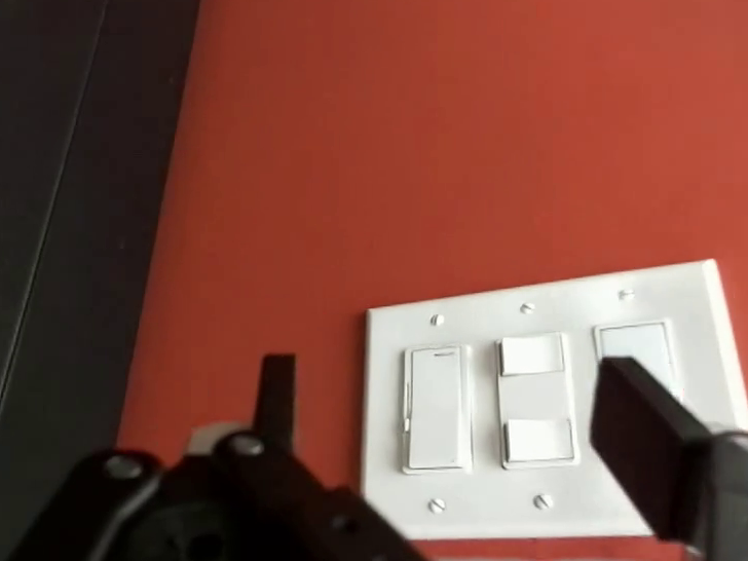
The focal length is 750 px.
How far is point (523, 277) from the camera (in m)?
0.378
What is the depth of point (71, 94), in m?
0.397
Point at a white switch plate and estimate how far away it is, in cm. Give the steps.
Position in the image: (485, 495)
Endpoints: (532, 285), (568, 538)
Size in the image = sqrt((568 - 532)**2 + (538 - 285)**2) = 256 px
Actual size ~ 12.1 cm
Depth = focal length * actual size / size in the image = 750 * 12.1 / 256 = 35.4 cm
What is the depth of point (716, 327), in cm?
32.9
